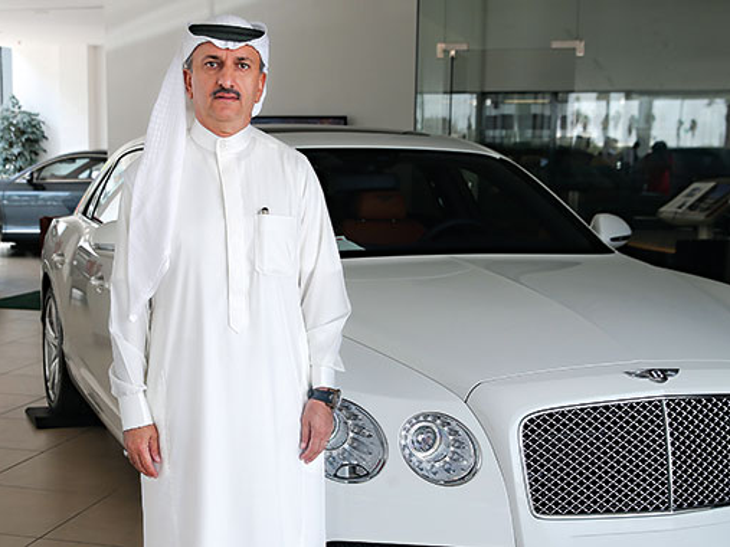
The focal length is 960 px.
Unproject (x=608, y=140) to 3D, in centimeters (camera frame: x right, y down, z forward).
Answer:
(213, -117, 833)

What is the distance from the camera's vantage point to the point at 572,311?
269 centimetres

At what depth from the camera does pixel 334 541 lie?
2264mm

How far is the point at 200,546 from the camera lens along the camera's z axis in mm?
1933

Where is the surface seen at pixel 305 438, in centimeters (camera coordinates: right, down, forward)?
(-12, 34, 201)

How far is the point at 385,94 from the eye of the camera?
30.6 feet

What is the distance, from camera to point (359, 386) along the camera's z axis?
2.33 m

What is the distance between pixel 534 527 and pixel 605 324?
673 mm

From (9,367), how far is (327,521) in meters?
4.55

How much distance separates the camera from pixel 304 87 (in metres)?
9.62

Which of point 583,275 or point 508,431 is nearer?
point 508,431

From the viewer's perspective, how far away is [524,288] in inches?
115

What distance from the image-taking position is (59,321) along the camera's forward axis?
14.5 ft

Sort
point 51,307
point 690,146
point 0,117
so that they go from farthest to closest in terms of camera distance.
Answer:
point 0,117
point 690,146
point 51,307

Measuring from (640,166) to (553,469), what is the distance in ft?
21.3

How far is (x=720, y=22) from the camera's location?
7.76 m

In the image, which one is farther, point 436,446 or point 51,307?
point 51,307

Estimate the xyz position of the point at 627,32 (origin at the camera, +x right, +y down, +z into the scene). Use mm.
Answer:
(2242, -2064, 8130)

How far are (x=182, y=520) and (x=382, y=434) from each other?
0.52 meters

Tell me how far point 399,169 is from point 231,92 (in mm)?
1779

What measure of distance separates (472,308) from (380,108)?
6.83 m

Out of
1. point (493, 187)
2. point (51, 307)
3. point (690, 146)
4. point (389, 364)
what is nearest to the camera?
point (389, 364)

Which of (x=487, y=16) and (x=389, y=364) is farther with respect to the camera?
(x=487, y=16)
